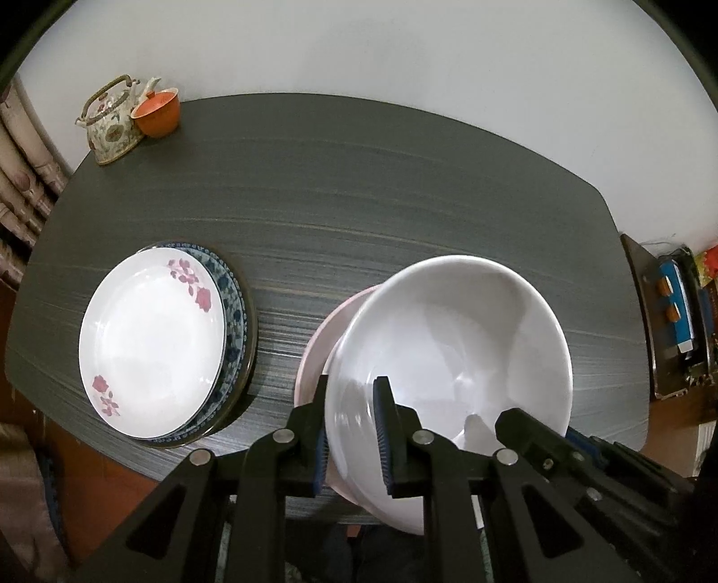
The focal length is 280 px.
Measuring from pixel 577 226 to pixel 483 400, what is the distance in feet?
1.339

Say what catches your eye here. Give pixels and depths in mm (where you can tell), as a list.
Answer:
- dark wood-grain table (359, 187): 294 mm
- blue-patterned plate (231, 308): 207 mm
- large white bowl (448, 350): 139 mm
- orange cup (157, 111): 245 mm
- floral teapot (113, 122)

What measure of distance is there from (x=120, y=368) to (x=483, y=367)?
0.286 m

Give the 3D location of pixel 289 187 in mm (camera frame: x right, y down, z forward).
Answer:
(-73, -133, 284)

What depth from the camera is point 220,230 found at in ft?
0.849

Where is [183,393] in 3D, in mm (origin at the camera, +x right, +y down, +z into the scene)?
(-138, 69, 186)

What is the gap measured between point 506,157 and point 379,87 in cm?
23.9

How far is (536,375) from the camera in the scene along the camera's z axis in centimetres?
11.0

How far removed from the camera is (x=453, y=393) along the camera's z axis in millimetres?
141

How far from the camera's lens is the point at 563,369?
0.098 metres

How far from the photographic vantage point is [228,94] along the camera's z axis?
0.349m

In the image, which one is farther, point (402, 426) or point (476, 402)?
point (476, 402)

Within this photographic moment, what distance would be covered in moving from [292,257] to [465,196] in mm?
225

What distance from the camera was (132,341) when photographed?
0.635ft

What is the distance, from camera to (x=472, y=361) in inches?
5.38

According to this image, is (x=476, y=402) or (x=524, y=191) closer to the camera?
(x=476, y=402)

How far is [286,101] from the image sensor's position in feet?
1.141

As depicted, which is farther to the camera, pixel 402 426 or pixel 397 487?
pixel 402 426
